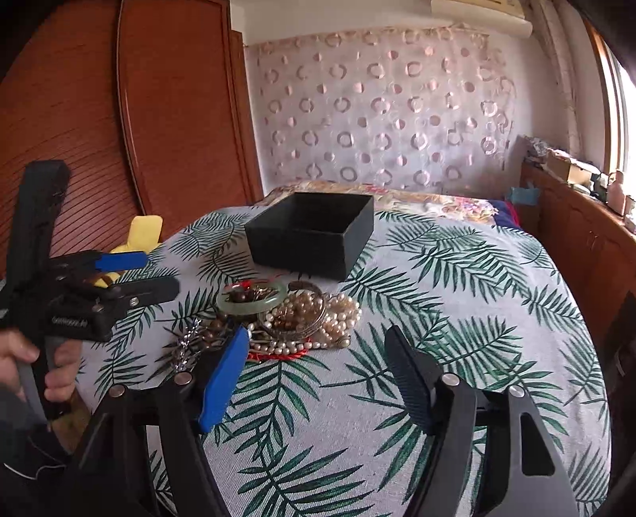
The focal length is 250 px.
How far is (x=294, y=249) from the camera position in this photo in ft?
0.90

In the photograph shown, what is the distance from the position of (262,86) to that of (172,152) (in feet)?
5.18

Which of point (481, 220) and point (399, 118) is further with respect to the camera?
point (399, 118)

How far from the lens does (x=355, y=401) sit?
15.4cm

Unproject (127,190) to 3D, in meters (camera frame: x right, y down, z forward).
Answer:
(-0.756, -0.310, 0.726)

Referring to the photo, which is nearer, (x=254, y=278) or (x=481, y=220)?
(x=254, y=278)

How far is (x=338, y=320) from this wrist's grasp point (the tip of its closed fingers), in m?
0.09

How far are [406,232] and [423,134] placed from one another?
186.9 cm

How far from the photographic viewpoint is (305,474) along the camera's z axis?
11.2cm

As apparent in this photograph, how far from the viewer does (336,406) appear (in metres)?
0.15

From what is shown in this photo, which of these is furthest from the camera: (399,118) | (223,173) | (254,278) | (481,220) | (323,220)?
(399,118)

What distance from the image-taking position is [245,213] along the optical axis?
503mm

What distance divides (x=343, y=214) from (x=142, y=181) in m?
0.88

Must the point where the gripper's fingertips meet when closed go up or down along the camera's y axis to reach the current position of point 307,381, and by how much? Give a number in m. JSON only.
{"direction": "down", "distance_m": 0.050}

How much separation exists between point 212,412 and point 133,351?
0.746 feet

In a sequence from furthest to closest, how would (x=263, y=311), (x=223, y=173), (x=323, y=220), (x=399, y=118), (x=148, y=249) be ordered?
(x=399, y=118), (x=223, y=173), (x=148, y=249), (x=323, y=220), (x=263, y=311)

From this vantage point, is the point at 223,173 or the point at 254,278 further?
the point at 223,173

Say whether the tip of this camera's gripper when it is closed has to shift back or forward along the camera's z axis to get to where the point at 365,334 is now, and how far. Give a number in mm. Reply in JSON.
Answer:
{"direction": "forward", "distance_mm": 76}

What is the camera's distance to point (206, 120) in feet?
3.29

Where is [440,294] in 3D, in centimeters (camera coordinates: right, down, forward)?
(12.9, 2.8, 23.2)

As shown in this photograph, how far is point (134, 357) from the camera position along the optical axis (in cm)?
19.6

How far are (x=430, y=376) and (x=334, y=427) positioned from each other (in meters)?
0.10

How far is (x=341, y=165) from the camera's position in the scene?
2105 millimetres

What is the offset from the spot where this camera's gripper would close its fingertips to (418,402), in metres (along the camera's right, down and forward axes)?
(0.031, 0.006, -0.065)

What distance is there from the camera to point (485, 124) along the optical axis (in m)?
1.39

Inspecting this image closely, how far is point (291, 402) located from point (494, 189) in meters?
2.31

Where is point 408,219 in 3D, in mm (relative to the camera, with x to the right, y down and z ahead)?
(155, -82, 388)
